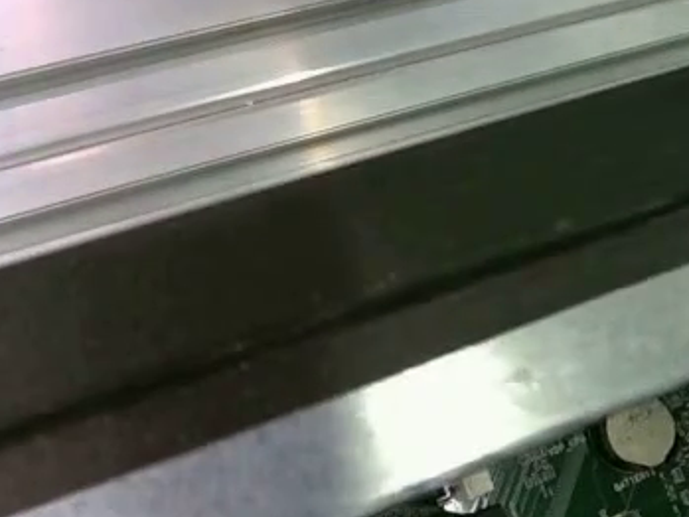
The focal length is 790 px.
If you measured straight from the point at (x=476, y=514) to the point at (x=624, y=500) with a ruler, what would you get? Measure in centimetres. 5.3 cm.
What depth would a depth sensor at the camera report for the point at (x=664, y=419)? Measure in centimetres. 21.4 cm.
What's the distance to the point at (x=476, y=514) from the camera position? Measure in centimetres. 18.3 cm.
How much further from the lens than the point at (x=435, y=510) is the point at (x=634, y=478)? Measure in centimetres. 3.2 cm.
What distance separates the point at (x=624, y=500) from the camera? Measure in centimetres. 21.2 cm.
